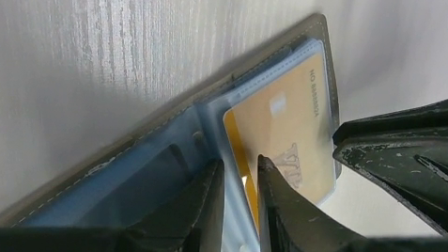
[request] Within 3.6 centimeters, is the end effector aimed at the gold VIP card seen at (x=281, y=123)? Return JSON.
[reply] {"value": true}
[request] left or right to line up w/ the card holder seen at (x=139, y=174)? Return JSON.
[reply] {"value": "left"}
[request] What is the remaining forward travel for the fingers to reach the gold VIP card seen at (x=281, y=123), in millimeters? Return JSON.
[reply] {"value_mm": 20}
